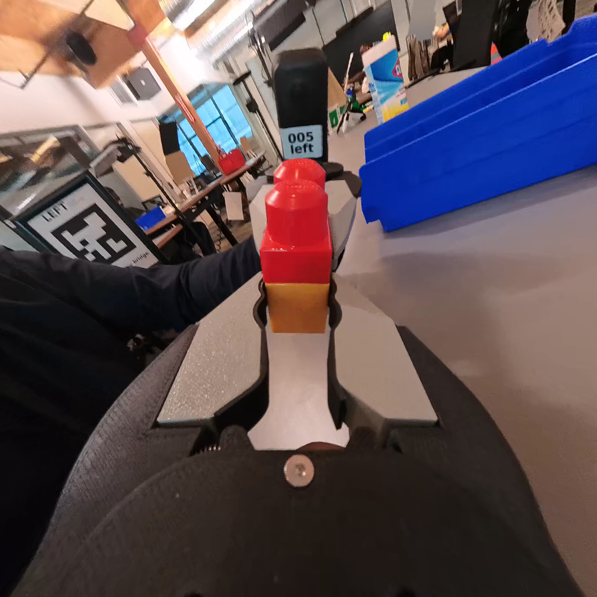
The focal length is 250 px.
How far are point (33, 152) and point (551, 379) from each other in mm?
5365

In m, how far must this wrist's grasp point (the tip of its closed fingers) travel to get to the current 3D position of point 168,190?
5.61

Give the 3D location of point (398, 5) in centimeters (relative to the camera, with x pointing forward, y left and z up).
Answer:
(486.6, -194.2, 570.0)

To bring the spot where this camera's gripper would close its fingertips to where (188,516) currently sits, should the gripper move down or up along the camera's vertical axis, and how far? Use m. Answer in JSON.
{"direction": "down", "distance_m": 0.052}

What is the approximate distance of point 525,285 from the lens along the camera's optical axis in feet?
0.65

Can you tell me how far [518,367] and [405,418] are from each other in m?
0.15

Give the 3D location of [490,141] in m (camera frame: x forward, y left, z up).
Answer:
(0.257, -0.197, 0.162)

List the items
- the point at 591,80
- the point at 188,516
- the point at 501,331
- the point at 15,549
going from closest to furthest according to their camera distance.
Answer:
the point at 188,516, the point at 501,331, the point at 591,80, the point at 15,549

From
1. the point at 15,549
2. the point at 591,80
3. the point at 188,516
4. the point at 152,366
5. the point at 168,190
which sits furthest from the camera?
the point at 168,190

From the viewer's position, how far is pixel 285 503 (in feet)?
0.15

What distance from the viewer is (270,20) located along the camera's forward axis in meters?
1.20

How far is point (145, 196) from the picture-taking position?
436.2 cm

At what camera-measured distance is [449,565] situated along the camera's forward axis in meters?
0.04

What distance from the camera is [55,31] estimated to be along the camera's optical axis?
3.44 meters

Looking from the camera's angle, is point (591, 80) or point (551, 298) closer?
point (551, 298)

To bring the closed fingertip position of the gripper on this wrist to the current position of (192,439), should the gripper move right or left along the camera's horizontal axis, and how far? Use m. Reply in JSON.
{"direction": "left", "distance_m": 0.024}

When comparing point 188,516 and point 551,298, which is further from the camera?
point 551,298

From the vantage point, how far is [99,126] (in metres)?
4.14

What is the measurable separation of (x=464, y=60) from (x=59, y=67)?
544.6cm

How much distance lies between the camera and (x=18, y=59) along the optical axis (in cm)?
324.5

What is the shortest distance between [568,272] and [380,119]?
0.73 meters

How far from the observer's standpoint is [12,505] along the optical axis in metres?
0.25

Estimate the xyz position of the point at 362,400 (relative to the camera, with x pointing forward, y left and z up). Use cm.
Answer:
(6.7, -1.7, -2.7)

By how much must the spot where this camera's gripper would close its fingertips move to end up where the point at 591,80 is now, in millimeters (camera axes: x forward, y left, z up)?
(62, -251, 172)

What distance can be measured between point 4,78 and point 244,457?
5548 mm

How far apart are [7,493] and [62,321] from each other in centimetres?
19.5

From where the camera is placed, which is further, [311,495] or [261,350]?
[261,350]
